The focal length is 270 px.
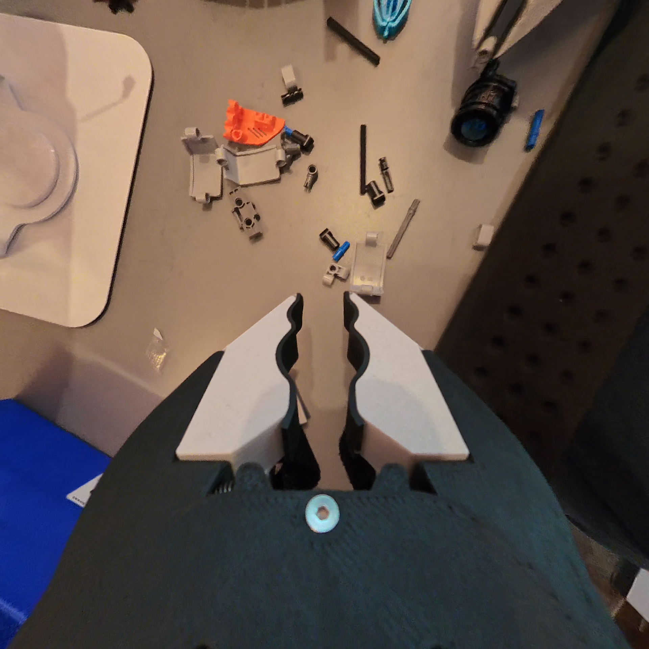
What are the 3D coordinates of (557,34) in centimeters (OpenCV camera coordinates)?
(15.7, -19.5, 18.3)

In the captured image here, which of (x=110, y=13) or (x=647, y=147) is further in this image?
(x=110, y=13)

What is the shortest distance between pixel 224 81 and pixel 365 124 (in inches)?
4.42

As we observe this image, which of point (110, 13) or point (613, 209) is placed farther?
point (110, 13)

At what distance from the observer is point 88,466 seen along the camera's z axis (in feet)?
0.661

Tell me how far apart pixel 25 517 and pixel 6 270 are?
0.191 metres

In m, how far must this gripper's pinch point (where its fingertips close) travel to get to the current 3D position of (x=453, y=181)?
0.132

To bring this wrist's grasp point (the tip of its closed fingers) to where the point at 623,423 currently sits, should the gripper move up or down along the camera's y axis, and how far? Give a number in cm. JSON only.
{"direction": "down", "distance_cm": 7.7}

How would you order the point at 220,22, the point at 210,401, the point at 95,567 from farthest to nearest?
the point at 220,22 > the point at 210,401 > the point at 95,567

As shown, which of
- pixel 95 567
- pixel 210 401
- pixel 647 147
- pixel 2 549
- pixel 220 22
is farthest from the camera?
pixel 220 22

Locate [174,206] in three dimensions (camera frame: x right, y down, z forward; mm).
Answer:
(-117, -92, 212)

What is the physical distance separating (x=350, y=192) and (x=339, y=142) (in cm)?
3.7

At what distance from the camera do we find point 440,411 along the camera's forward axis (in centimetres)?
7.2

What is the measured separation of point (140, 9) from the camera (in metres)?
0.208

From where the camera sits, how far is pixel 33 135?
0.208 meters

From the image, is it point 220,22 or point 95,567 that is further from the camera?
point 220,22

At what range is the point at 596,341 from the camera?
0.169m

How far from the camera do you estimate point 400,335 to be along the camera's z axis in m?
0.101

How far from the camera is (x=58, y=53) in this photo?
0.212 metres

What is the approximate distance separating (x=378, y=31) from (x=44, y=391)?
378mm

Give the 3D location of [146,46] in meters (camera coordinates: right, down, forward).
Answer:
(-0.136, -0.213, 0.209)

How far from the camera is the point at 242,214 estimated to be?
0.201 meters

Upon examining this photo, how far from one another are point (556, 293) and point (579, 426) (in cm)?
9.9

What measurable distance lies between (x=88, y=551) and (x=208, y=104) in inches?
10.42

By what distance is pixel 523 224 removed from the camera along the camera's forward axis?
6.82 inches

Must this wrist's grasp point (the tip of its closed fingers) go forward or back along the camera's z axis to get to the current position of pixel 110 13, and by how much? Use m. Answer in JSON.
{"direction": "forward", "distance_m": 0.059}

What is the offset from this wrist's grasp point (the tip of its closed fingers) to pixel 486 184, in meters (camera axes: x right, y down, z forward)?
(0.114, -0.083, 0.039)
